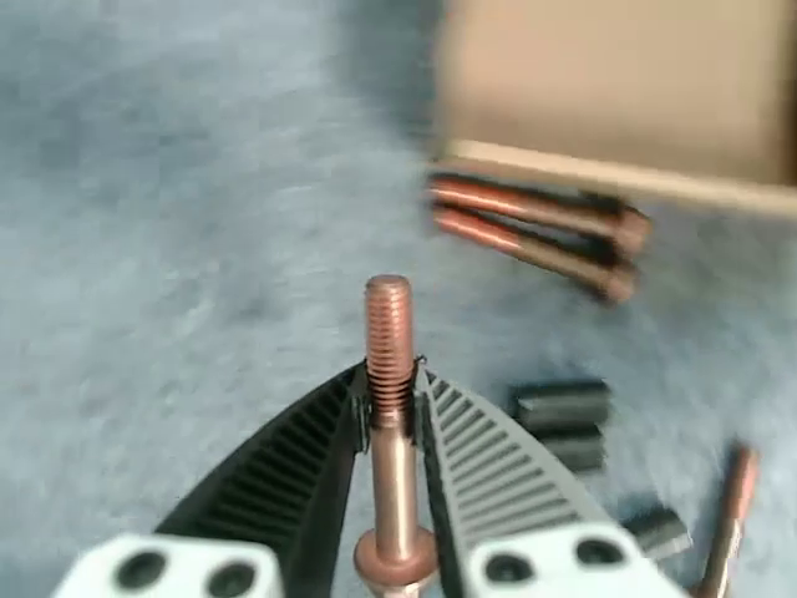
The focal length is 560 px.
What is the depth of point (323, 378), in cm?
21.2
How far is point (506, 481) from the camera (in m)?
0.089
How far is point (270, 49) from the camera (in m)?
0.194
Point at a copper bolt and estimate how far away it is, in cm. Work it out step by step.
Position in the image: (613, 280)
Edges: (439, 206), (634, 289)
Apparent size = √((634 − 439)² + (289 − 206)²) = 212 px
Actual size ≈ 7.6 cm
Distance from the camera = focal length × actual size ÷ apparent size = 560 × 7.6 ÷ 212 = 20.1 cm
